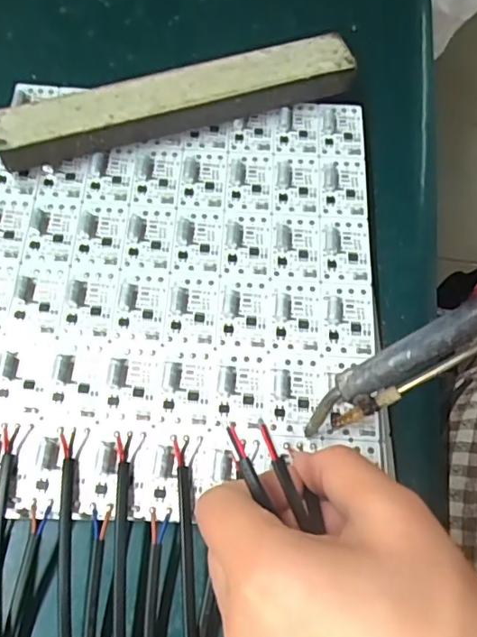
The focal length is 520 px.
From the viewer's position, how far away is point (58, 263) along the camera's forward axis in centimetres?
26.5

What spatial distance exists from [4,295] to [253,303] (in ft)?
0.409

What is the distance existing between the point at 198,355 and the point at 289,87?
0.531 feet

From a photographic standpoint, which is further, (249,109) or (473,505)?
(249,109)

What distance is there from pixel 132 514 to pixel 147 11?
1.098 ft

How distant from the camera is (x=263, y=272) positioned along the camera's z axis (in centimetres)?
27.2

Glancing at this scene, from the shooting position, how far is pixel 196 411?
0.781 ft

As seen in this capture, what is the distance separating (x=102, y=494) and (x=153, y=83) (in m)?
0.216

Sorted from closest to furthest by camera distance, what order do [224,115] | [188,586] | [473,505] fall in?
[188,586] < [473,505] < [224,115]

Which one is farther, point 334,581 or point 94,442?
point 94,442

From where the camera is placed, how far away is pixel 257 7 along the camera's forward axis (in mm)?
547

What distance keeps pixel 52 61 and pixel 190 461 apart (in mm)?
284

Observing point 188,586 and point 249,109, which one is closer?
point 188,586

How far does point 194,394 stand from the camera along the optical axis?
24.1cm

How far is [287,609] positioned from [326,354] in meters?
0.132

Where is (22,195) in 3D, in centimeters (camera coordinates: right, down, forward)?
(-11.7, -6.6, 28.2)

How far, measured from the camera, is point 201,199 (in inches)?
11.43

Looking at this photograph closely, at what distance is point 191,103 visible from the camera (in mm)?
287

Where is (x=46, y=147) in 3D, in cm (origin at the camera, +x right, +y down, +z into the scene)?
(-10.0, -8.8, 27.3)

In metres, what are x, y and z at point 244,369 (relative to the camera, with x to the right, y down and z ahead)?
(0.003, 0.025, 0.249)

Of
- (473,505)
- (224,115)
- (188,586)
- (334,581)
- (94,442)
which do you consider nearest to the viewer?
(334,581)

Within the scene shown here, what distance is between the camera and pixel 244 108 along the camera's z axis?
11.92 inches

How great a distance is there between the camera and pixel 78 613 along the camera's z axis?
207 mm
